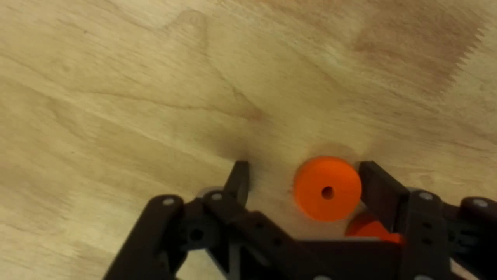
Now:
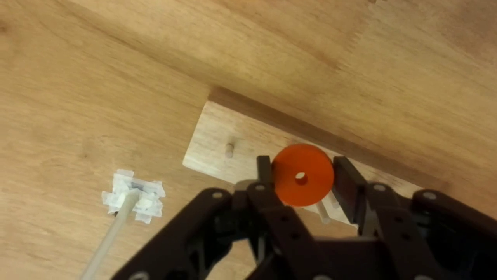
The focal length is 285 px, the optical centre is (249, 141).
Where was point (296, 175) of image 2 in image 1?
moved
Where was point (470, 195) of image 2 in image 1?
out of view
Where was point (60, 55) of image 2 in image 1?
out of view
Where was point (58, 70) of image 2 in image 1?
out of view
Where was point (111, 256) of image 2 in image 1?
out of view
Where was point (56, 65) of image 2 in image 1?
out of view
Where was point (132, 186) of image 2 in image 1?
out of view
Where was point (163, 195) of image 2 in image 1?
out of view
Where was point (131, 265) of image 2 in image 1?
on the gripper
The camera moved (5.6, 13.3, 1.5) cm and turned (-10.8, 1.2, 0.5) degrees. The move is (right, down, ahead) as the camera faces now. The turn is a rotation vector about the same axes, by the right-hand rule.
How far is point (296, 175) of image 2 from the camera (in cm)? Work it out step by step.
Match in image 1: it moved, so can't triangulate
Estimated depth ≈ 16.5 cm
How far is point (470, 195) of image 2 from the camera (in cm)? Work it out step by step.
Match in image 1: out of view, so can't triangulate
Estimated depth ≈ 24.7 cm
